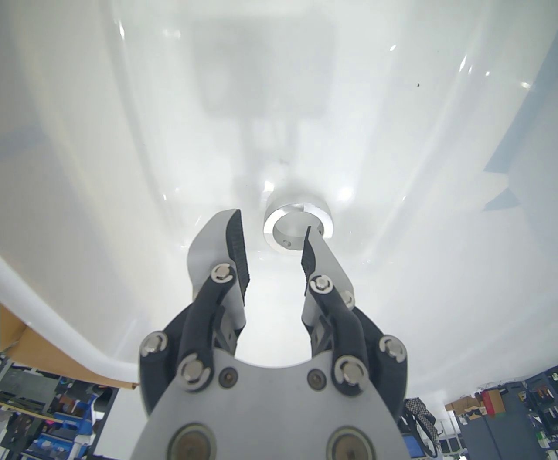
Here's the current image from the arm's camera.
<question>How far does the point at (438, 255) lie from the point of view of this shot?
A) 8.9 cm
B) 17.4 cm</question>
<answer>B)</answer>
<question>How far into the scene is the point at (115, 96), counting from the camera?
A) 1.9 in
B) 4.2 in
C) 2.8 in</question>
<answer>B)</answer>
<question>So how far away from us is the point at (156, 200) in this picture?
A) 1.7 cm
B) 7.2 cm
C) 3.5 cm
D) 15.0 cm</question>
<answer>D)</answer>
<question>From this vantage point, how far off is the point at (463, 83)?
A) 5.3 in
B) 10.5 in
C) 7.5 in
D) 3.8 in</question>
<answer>D)</answer>
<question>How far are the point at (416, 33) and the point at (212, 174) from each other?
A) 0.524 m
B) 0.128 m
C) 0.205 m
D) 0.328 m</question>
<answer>B)</answer>
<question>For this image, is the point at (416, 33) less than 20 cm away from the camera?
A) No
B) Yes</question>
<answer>B)</answer>
